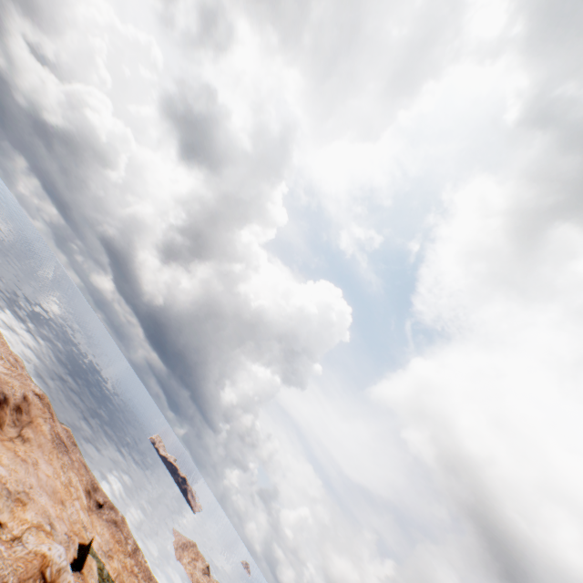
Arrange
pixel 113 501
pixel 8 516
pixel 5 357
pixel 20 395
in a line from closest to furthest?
pixel 8 516
pixel 20 395
pixel 5 357
pixel 113 501

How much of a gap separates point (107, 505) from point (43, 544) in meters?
24.1

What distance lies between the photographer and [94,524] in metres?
34.5

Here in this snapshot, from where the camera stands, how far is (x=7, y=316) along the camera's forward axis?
73.1m

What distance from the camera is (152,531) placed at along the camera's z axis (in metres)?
78.3

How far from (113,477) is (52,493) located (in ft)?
208

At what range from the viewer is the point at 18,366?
3434 cm

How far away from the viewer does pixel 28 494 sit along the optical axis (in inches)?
862

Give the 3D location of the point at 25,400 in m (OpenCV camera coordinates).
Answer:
(-24.31, 9.97, 26.69)

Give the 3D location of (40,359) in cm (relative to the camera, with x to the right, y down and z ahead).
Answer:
(-6602, 1785, 7669)

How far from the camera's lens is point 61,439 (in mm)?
31875

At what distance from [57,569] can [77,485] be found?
14.3 m

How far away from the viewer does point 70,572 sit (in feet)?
64.2

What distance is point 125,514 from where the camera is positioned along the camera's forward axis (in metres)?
68.2

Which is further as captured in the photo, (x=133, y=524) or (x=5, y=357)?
(x=133, y=524)

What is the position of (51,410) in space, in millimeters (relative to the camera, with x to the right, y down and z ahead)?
(-25720, 12738, 31234)

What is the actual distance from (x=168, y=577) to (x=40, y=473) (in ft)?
231

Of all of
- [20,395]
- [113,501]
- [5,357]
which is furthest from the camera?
[113,501]

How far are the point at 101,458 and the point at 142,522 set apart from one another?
1965cm

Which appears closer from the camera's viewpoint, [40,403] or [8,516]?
[8,516]

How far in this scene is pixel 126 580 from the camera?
3503 cm

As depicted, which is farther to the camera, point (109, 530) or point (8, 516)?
point (109, 530)

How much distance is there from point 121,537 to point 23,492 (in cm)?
2466
